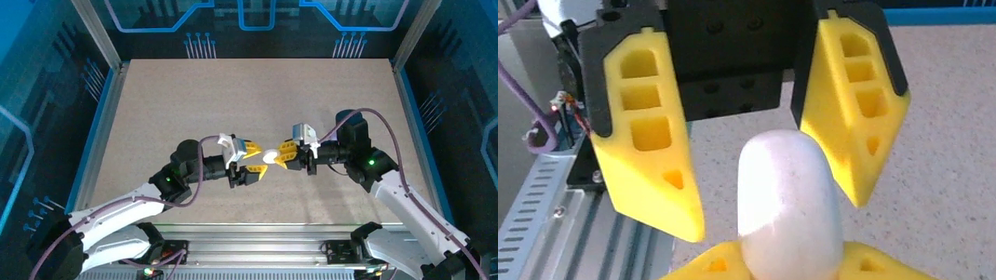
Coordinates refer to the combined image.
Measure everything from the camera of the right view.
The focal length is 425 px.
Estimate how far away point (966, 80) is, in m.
0.607
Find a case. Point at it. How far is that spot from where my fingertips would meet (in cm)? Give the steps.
Where the fingertips would meet: at (796, 269), depth ≈ 9.3 cm
Case: at (786, 238), depth ≈ 7.6 cm
Ahead = object depth - fingertip depth = 7.6 - 9.3 = -1.7 cm
Right of the fingertips ≈ -0.2 cm
Down from the fingertips ≈ -1.2 cm
Distance = √(ahead² + right² + down²) = √((-1.7)² + (-0.2)² + (-1.2)²) = 2.1 cm
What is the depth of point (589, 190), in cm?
44.5
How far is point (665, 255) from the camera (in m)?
0.394
